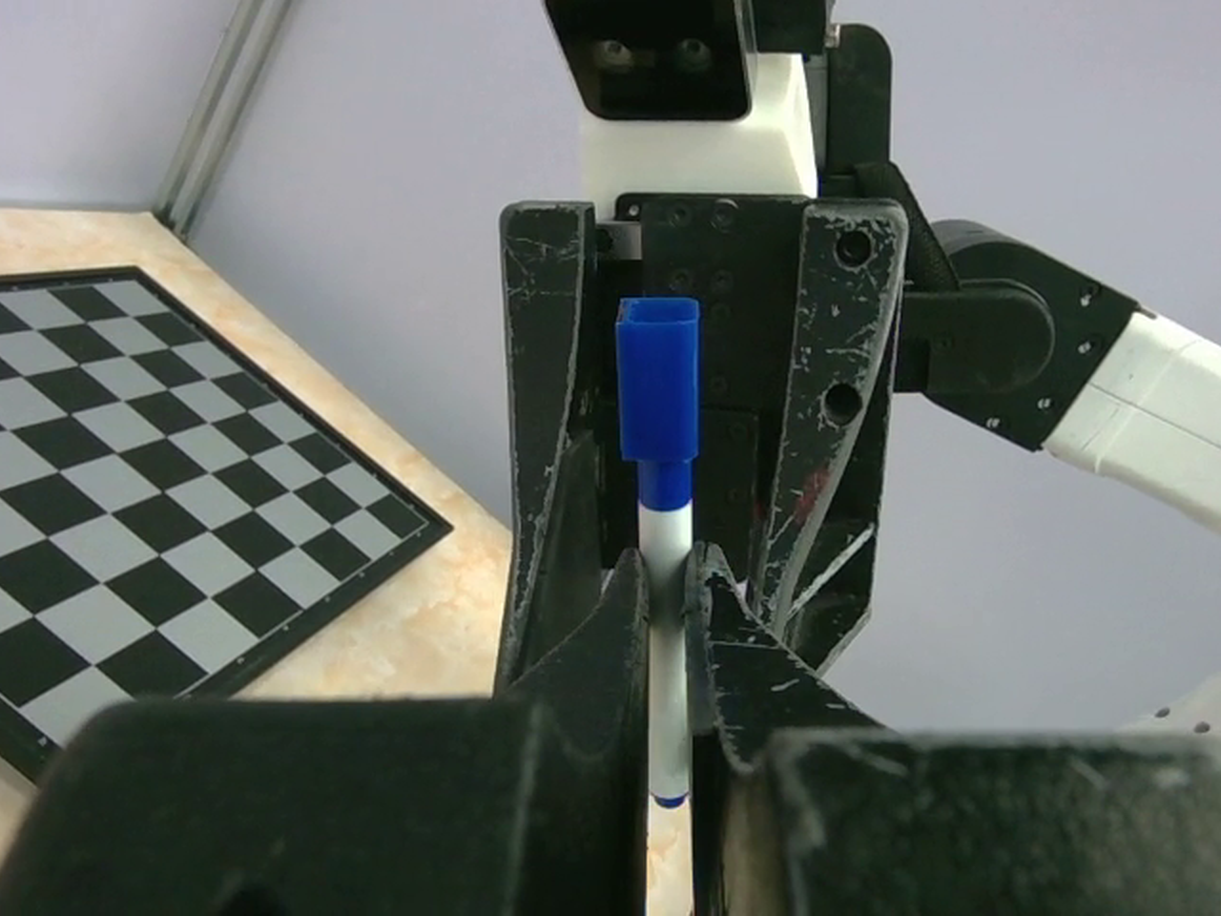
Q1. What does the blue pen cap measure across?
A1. Around 1.2 cm across.

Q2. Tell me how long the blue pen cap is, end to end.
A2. Best guess, 2.5 cm.

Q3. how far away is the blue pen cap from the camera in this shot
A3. Estimated at 12.4 cm.

